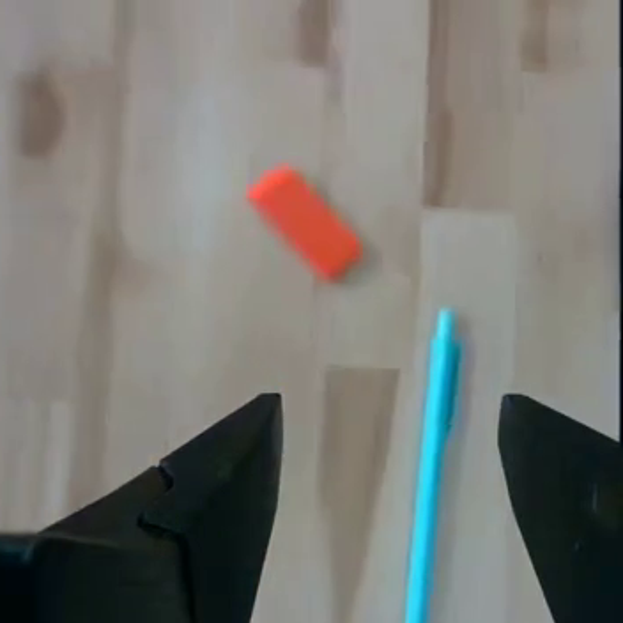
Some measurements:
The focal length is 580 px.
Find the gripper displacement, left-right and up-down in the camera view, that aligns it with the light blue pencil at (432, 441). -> right: 2.4 cm / down: 7.1 cm
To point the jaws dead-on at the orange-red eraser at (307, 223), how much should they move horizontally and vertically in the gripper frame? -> left: 2.8 cm / up: 1.4 cm
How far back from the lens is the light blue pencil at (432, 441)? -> 23.7 cm
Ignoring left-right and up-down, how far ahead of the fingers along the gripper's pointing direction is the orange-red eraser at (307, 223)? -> 13.6 cm
